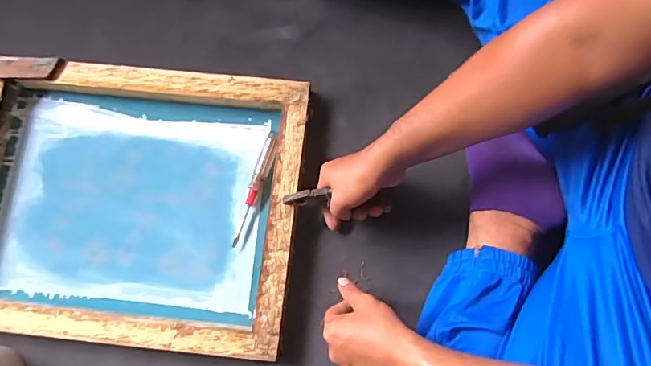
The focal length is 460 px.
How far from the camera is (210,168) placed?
2.189 ft

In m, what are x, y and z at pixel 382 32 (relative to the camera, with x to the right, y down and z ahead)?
(0.083, -0.220, 0.674)

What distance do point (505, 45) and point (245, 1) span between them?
0.429 m

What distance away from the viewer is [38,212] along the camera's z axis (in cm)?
66.2

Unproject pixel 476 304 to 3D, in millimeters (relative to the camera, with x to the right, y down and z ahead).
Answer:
(176, 141, 538)

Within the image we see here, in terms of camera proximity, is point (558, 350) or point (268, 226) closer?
point (558, 350)

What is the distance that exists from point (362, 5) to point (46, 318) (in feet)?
1.998

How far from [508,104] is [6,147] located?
2.246 feet

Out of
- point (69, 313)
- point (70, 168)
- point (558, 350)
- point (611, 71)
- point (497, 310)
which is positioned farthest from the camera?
point (70, 168)

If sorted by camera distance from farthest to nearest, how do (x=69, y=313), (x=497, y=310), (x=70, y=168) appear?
1. (x=70, y=168)
2. (x=69, y=313)
3. (x=497, y=310)

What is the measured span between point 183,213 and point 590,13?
0.533m

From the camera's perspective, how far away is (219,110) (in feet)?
2.251

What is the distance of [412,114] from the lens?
0.503m

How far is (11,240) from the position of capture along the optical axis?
25.94 inches

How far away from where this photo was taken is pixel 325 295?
25.17 inches

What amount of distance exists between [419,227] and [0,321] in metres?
0.561

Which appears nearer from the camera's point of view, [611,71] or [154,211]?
[611,71]

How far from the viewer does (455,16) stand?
0.633 metres

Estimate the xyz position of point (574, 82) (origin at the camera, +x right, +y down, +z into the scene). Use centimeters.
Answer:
(21.2, -8.6, 39.1)

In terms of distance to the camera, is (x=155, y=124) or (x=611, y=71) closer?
(x=611, y=71)

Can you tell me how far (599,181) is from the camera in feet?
1.600

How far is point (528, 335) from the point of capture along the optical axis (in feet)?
1.659

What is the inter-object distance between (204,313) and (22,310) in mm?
231
